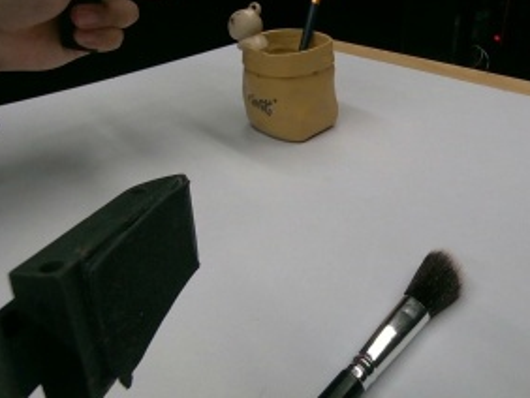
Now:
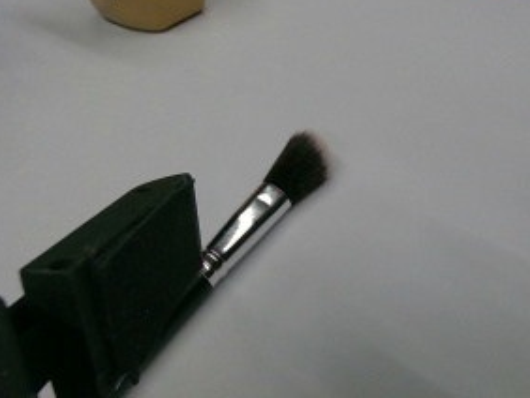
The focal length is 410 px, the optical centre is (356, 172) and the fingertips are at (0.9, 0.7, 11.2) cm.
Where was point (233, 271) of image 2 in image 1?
[382, 377]
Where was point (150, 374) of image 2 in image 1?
out of view
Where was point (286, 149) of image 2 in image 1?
[424, 264]
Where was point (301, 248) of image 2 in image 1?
[440, 363]
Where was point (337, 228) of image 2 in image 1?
[473, 347]
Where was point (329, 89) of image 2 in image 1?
[454, 207]
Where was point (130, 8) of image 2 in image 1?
[280, 123]
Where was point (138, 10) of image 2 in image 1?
[286, 124]
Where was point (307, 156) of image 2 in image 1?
[444, 274]
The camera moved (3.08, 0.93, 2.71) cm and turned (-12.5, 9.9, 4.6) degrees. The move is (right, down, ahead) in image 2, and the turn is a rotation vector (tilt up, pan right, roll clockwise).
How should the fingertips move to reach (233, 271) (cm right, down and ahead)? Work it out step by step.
Same point in image 1: (382, 377)
Lens distortion: small
Without the rotation = (382, 377) rotated by (12.5, -9.9, -4.6) degrees = (323, 275)
Disparity in x = 323 - 233 = 90 px
Pixels from centre = 323 - 356 = -33 px
Depth = (focal length * move right - pixels from centre * move ahead) / disparity = (410 * 3.08 - (-33) * 2.71) / 90 = (1262.8 - (-89.43)) / 90 = 1352.23 / 90 = 15.0 cm
Right of the camera = (x - centre x) * depth / focal length = (233 - 356) * 15.0 / 410 = -4.5 cm
Down from the camera = (y - centre y) * depth / focal length = (271 - 172) * 15.0 / 410 = 3.6 cm
Offset = (right, down, depth) - fingertips = (-4.5, 3.6, 15.0) - (0.9, 0.7, 11.2) = (-5.4, 2.9, 3.8) cm
If I closed now, would that point be between the fingertips? no
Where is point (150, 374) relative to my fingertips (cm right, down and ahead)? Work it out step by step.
Same point in image 1: out of view, so can't triangulate
Depth ~ 12.9 cm
Right of the camera = (x - centre x) * depth / focal length = (150 - 356) * 12.9 / 410 = -6.5 cm
Down from the camera = (y - centre y) * depth / focal length = (374 - 172) * 12.9 / 410 = 6.4 cm
Offset = (right, down, depth) - fingertips = (-6.5, 6.4, 12.9) - (0.9, 0.7, 11.2) = (-7.4, 5.7, 1.7) cm
If I closed now, would that point be between the fingertips? no
